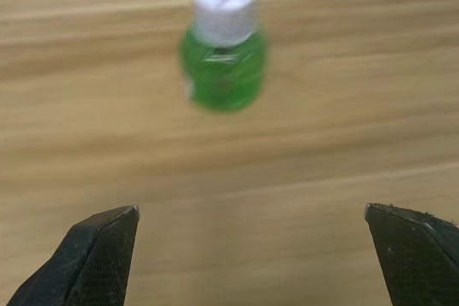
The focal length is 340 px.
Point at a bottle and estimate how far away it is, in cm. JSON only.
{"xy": [224, 62], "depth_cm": 15.5}
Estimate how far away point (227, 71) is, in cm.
16.0
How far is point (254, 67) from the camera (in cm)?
16.5
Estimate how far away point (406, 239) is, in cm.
7.9
